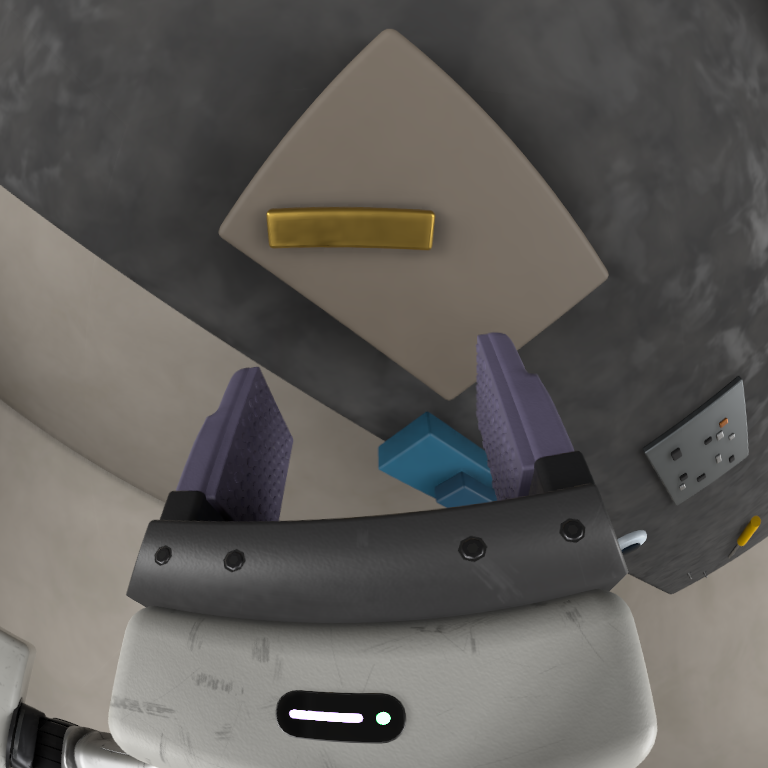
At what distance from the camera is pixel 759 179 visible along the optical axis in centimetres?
14.4

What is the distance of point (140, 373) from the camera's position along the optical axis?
1159mm

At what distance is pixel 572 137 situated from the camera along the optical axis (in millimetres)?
153

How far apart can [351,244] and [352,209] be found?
16 millimetres

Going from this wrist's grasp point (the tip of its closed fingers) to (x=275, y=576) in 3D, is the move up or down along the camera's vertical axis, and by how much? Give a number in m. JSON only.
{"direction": "down", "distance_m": 0.031}

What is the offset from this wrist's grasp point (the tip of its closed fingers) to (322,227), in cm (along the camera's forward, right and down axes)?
(1.9, -2.3, -6.9)

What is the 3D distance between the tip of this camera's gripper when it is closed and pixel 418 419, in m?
0.152

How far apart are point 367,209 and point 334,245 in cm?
2.1

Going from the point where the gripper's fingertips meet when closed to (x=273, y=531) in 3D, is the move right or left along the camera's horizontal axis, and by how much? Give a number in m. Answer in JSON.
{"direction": "left", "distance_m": 0.018}

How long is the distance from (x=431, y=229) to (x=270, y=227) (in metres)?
0.069

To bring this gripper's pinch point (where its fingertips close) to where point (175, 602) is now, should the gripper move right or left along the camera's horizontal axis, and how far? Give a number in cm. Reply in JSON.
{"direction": "left", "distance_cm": 3.6}

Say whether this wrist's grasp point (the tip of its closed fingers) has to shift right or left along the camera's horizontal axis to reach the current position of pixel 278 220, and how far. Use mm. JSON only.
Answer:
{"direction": "left", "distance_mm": 41}

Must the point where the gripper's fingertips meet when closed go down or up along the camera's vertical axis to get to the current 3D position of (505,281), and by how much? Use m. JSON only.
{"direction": "up", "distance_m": 0.053}

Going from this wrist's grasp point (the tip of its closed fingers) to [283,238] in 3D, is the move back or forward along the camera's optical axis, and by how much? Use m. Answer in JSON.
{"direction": "forward", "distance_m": 0.021}

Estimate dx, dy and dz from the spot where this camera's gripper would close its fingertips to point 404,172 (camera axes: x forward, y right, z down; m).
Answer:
(0.009, 0.012, -0.090)

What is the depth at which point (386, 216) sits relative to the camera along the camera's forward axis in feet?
0.485

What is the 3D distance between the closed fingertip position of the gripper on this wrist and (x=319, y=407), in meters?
1.161

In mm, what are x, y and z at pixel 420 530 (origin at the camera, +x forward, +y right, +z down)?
(63, 6, 25)

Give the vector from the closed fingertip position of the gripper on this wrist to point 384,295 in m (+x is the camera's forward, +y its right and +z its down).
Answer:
(0.047, 0.004, -0.045)

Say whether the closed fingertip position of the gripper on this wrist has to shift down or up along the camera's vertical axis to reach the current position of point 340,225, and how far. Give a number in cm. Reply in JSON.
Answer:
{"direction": "up", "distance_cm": 7.0}
